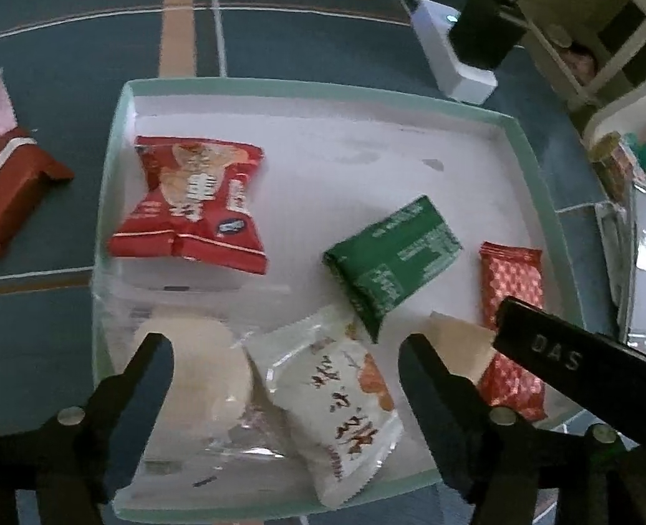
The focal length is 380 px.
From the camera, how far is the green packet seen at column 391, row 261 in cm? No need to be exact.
20
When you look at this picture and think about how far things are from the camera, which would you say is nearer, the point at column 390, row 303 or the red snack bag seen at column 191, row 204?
red snack bag seen at column 191, row 204
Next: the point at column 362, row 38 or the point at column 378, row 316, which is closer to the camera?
point at column 378, row 316
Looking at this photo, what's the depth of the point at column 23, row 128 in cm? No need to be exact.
18
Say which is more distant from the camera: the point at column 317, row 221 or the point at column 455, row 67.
point at column 455, row 67
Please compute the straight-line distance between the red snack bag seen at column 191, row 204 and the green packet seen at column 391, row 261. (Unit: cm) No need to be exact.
10
